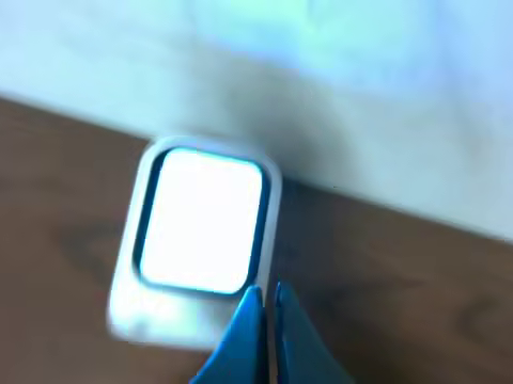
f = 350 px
Depth estimate for the white box scanner, please. Measure in millimetres. A rough figure will do.
204 mm.
Let's figure out how wide the white box scanner is. Measure in millimetres. A rough figure will do.
87 mm.
From the image, estimate how long the white box scanner really is. Measure in millimetres. A rough figure will do.
124 mm.
